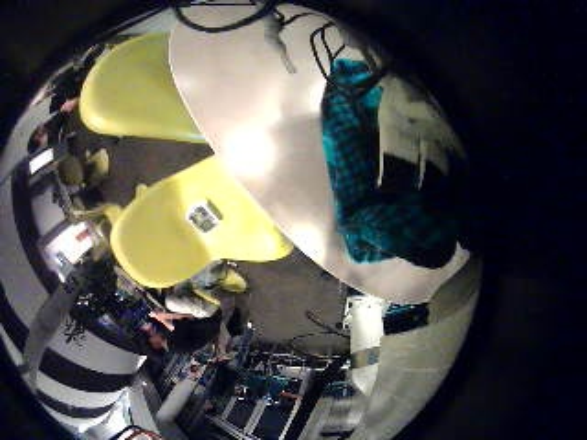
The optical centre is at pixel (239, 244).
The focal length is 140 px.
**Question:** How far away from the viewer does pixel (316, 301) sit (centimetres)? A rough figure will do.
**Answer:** 132 cm

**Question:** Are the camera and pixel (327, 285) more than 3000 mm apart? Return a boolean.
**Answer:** false

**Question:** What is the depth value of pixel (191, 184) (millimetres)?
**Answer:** 566 mm

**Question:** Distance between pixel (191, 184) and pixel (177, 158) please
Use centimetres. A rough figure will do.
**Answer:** 77 cm

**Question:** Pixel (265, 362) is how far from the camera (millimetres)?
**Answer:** 2715 mm

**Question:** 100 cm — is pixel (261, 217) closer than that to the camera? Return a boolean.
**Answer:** true

